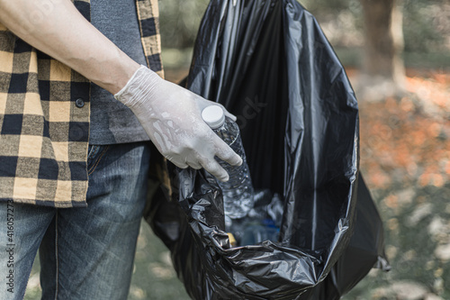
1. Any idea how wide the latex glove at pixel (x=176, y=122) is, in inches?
3.3 in.
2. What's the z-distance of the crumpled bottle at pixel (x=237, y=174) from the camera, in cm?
101.5 cm.
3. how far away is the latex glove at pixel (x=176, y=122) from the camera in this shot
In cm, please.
82.8 cm.
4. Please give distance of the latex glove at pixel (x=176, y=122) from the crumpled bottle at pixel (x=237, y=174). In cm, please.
21.6 cm.
